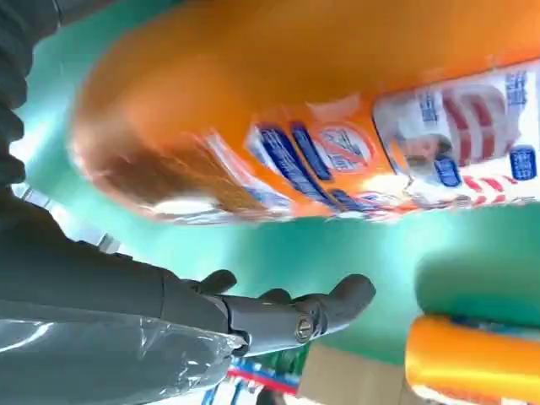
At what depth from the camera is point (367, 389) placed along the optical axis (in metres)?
0.621

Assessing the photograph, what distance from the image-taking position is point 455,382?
30.8 cm

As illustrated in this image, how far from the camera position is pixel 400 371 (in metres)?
0.614

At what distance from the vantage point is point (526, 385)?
274mm
